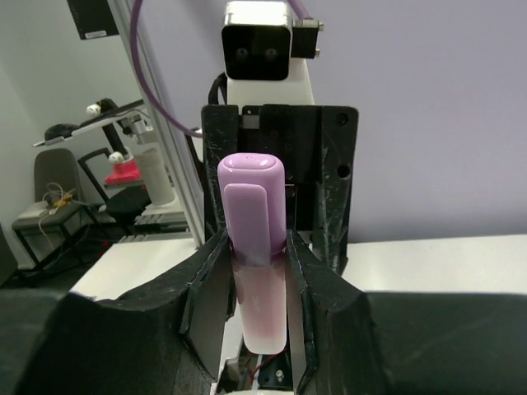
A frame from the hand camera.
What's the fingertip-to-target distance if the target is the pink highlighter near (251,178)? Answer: 4.3 centimetres
